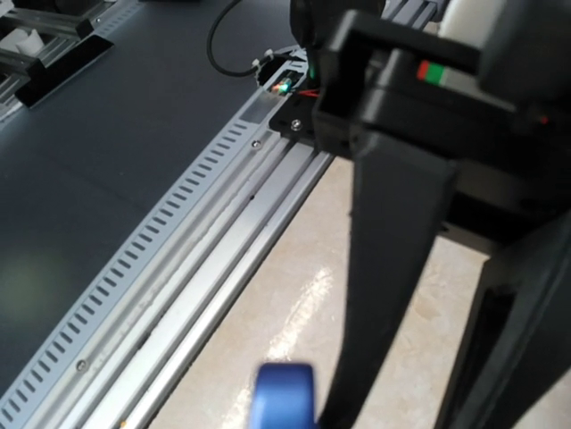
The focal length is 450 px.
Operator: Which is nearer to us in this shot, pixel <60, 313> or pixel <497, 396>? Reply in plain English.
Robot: The nearer one is pixel <497, 396>.
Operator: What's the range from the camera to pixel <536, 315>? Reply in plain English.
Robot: 3 in from the camera.
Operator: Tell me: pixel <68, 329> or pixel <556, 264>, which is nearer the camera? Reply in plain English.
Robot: Pixel <556, 264> is in front.
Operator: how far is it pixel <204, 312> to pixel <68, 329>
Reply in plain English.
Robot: Estimated: 5 in.
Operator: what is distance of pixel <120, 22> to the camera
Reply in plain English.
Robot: Close to 28 in.
